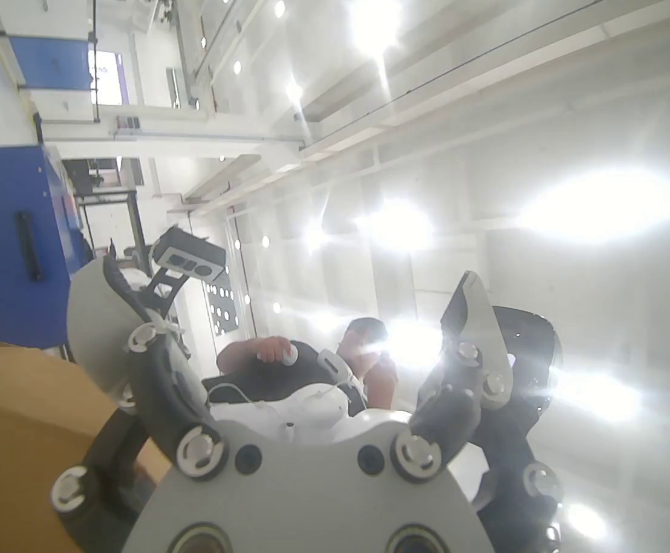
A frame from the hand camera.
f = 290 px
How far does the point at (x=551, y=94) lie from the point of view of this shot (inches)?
124.2
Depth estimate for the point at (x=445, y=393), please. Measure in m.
0.075
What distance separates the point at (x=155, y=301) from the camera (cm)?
31.2
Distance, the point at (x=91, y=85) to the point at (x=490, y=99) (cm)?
574.2
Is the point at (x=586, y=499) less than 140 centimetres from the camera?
no
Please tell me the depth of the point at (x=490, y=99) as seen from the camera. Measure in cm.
361.9
